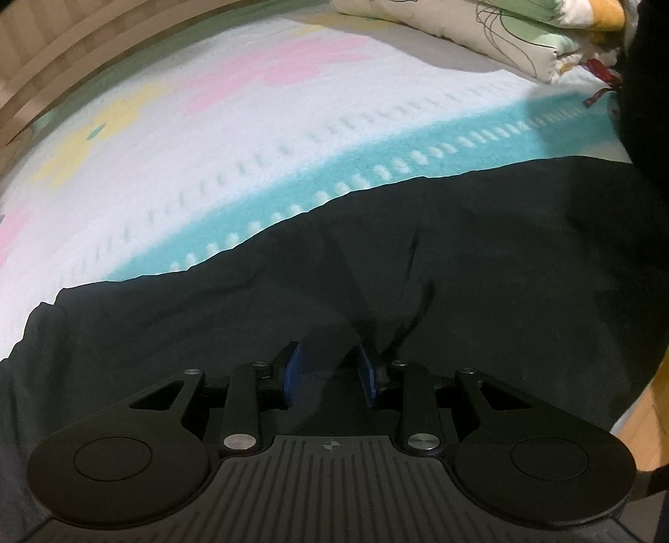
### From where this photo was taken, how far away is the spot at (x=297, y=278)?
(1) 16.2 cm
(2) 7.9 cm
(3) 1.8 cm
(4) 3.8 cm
1

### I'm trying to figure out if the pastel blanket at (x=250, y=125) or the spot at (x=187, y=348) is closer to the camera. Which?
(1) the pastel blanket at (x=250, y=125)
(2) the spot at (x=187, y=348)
2

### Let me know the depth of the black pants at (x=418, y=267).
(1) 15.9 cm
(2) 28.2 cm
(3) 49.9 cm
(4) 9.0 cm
1

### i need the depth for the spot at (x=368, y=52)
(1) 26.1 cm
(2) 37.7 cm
2

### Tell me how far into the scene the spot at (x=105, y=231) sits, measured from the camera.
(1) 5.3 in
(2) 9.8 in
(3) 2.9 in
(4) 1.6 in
2

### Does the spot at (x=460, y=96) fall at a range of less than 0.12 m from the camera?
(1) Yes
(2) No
2

